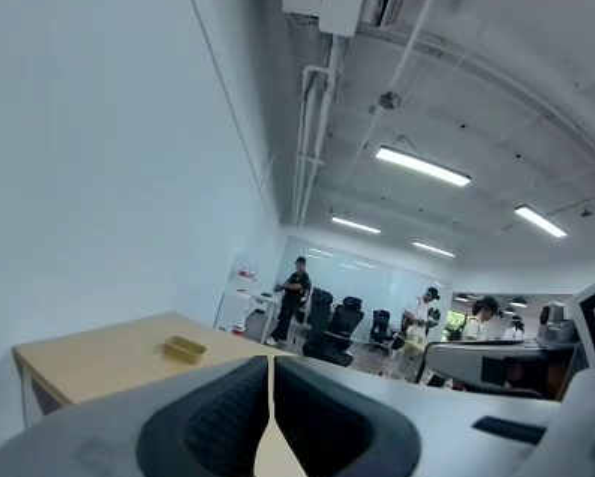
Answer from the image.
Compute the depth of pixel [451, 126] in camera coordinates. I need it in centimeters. Estimated at 252.5 centimeters.
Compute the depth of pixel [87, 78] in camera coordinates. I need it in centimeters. Estimated at 36.4 centimeters.
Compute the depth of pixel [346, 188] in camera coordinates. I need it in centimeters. Estimated at 506.6 centimeters.
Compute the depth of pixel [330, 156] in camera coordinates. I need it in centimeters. Estimated at 412.8 centimeters.
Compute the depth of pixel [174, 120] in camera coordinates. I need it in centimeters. Estimated at 79.4 centimeters.
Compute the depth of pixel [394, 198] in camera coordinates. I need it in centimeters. Estimated at 500.5 centimeters.
